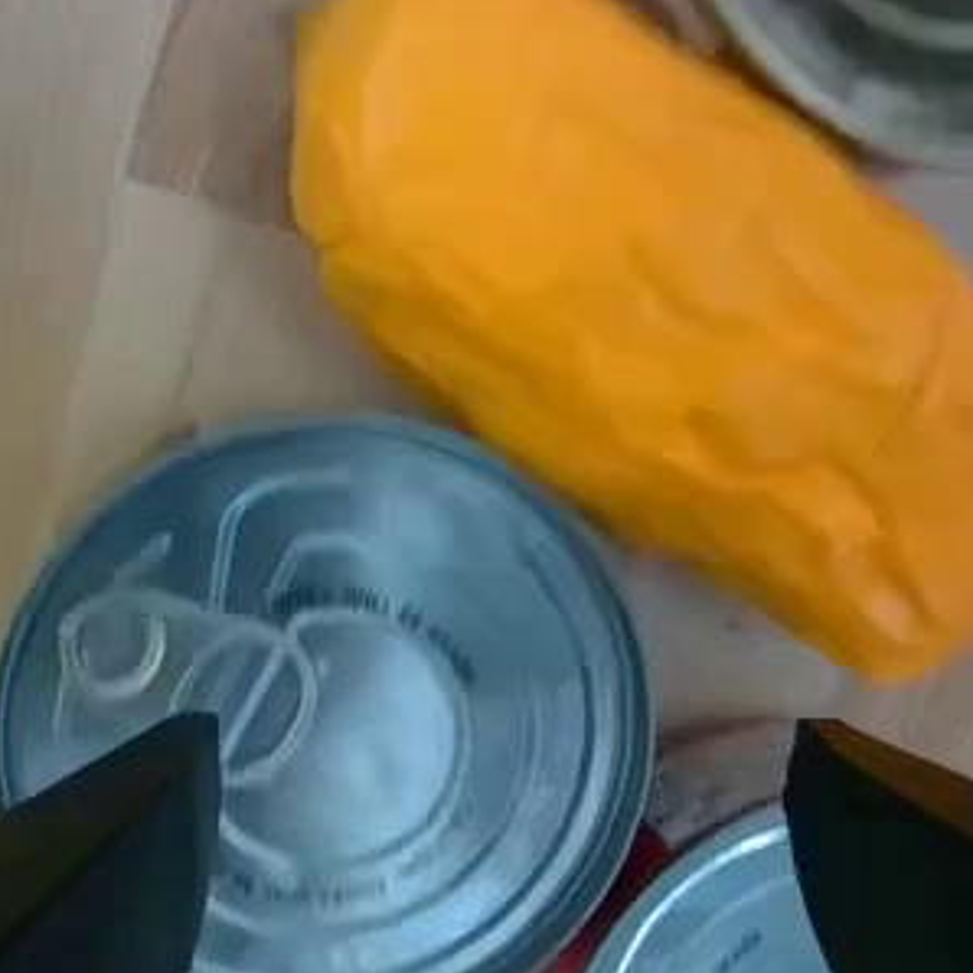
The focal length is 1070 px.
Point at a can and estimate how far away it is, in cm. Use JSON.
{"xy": [305, 723], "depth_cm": 13.9}
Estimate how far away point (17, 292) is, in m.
0.149
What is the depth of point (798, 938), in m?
0.157
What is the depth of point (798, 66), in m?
0.123
